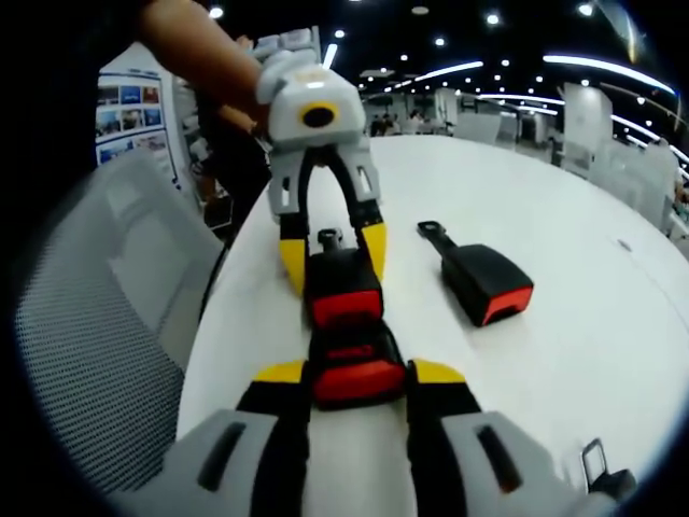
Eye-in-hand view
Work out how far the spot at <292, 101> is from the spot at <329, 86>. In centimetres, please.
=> 2.8cm
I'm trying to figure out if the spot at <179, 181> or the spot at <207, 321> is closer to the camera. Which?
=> the spot at <207, 321>
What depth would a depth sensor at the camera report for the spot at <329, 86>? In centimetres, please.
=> 12.0cm
